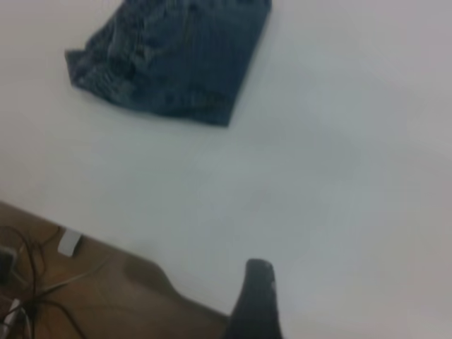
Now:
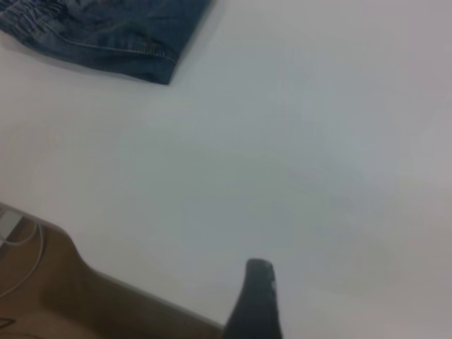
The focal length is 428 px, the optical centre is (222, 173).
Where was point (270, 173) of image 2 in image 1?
[323, 214]
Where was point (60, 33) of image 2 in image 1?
[132, 93]
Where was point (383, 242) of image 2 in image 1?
[425, 276]
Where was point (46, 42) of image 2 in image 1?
[122, 102]
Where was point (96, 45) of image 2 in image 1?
[164, 101]
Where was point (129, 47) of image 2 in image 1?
[192, 101]
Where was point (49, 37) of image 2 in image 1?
[123, 97]
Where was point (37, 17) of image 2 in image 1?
[112, 80]
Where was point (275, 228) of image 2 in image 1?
[330, 266]
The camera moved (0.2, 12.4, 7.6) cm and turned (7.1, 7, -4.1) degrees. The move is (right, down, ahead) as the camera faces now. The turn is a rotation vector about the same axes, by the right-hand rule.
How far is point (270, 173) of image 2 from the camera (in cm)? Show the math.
Same point in image 1: (323, 214)
Lens distortion: small
With the camera's turn undone = (323, 214) rotated by (-7.1, -7, 4.1) degrees = (265, 272)
Shift in y = 272 − 173 = 99 px
Pixels from centre = 272 − 173 = 99 px
Depth = (focal length × move down − pixels from centre × move ahead) / shift = (428 × 12.4 − 99 × 7.6) / 99 = (5307.2 − 752.4) / 99 = 4554.8 / 99 = 46.0 cm
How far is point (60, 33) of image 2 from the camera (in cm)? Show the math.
Same point in image 1: (132, 93)
Lens distortion: small
With the camera's turn undone = (132, 93) rotated by (-7.1, -7, 4.1) degrees = (82, 137)
Shift in y = 137 − 33 = 104 px
Pixels from centre = 137 − 173 = -36 px
Depth = (focal length × move down − pixels from centre × move ahead) / shift = (428 × 12.4 − (-36) × 7.6) / 104 = (5307.2 − (-273.6)) / 104 = 5580.8 / 104 = 53.7 cm
